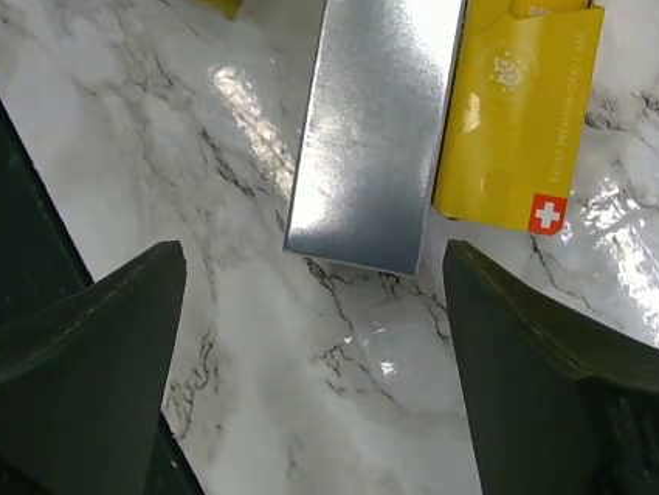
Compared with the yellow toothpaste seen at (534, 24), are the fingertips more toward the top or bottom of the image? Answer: bottom
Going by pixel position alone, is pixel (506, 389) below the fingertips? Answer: yes
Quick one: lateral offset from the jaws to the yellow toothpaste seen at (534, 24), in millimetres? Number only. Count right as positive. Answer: +59
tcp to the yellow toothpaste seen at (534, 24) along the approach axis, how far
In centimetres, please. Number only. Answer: 5.3
